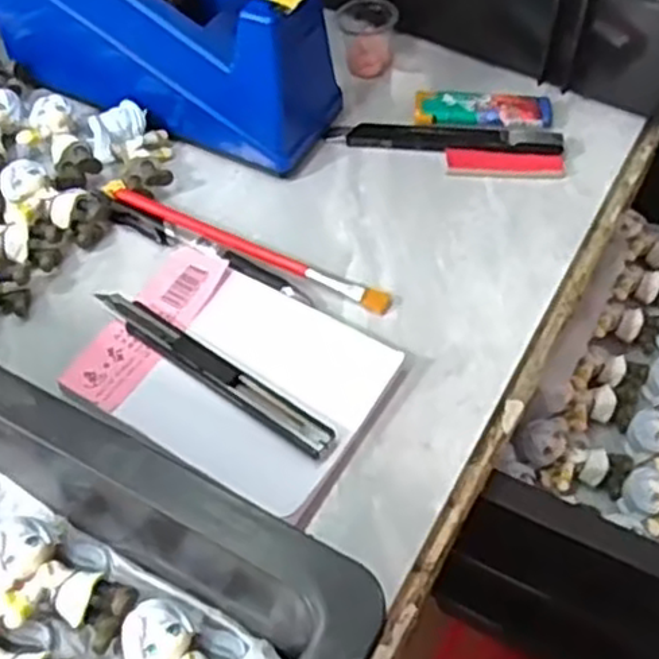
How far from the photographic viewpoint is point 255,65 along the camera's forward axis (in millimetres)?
422

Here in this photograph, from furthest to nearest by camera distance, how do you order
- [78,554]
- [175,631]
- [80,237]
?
[80,237] > [78,554] > [175,631]

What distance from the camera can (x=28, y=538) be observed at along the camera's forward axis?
0.33 m

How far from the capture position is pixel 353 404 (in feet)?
1.25

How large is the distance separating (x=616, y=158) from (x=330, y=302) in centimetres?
19.3

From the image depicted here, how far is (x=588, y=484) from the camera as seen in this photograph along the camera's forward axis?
49.8cm

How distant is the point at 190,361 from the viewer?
387 millimetres

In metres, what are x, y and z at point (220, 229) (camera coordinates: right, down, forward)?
(-0.057, -0.052, 0.438)

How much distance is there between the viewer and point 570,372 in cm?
52.3

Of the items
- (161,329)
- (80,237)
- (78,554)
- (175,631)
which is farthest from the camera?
(80,237)

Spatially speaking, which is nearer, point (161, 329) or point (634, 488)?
point (161, 329)

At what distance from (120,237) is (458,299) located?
0.598 feet

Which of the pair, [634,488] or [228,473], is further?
[634,488]

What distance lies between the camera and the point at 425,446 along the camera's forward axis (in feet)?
1.25

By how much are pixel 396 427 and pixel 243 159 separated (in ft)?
0.62

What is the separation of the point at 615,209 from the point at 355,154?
0.15 metres

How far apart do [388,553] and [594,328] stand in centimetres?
24.8

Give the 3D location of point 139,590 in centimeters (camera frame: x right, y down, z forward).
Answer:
(-7.3, 10.1, 33.0)

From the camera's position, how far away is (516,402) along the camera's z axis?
15.86 inches

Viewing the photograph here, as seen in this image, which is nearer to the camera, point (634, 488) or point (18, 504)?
point (18, 504)

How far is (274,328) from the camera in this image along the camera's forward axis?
0.41 metres

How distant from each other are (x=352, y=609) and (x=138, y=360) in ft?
0.61

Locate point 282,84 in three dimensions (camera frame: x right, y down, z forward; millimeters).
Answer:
(-24, -125, 428)
